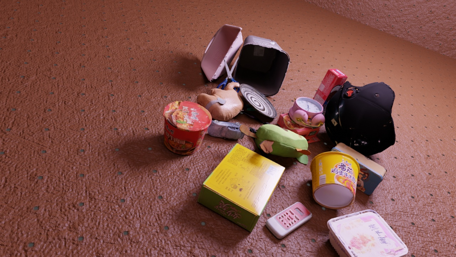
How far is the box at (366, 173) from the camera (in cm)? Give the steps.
Edges: (331, 150), (380, 182)
Real size across the view: about 18.4 cm
Size in pixels = sqrt((380 - 331)^2 + (182 - 150)^2) = 59 px
Focal length: about 330 px
Distance from the camera = focal length * real size / size in pixels = 330 * 18.4 / 59 = 102.9 cm
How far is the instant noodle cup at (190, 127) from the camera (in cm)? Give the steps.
Edges: (186, 100), (186, 155)
Real size across the view: about 15.7 cm
Size in pixels = 155 - 100 = 55 px
Distance from the camera = focal length * real size / size in pixels = 330 * 15.7 / 55 = 94.2 cm
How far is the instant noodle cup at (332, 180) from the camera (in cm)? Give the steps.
Edges: (334, 151), (334, 209)
Real size across the view: about 16.2 cm
Size in pixels = 209 - 151 = 58 px
Distance from the camera = focal length * real size / size in pixels = 330 * 16.2 / 58 = 92.2 cm
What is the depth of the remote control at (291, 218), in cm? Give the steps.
Edges: (270, 232), (306, 207)
Real size across the view: about 11.0 cm
Size in pixels = sqrt((306 - 270)^2 + (232 - 207)^2) = 44 px
Distance from the camera = focal length * real size / size in pixels = 330 * 11.0 / 44 = 82.5 cm
